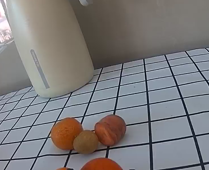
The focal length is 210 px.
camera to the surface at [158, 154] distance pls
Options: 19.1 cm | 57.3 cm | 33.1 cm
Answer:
19.1 cm
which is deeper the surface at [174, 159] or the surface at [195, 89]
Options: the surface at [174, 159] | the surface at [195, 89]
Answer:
the surface at [195, 89]
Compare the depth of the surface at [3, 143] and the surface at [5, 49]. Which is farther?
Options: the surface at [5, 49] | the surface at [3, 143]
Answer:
the surface at [5, 49]
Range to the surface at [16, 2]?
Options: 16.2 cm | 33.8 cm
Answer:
33.8 cm
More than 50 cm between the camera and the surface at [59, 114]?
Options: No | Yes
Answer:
No
